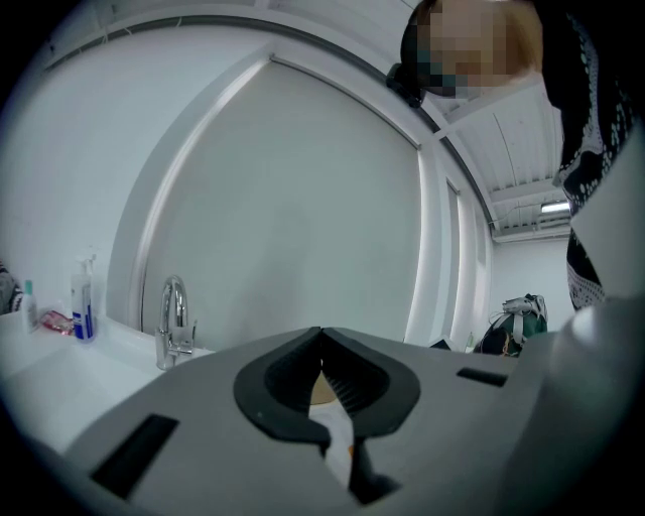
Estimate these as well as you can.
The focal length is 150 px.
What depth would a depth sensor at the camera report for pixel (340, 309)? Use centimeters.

~73.3 centimeters.

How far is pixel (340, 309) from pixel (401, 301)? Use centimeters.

~49.2 centimeters.

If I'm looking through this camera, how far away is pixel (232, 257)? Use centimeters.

~53.8 centimeters.

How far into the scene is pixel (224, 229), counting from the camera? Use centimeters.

~52.8 centimeters.

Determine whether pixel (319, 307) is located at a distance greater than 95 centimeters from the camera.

No.

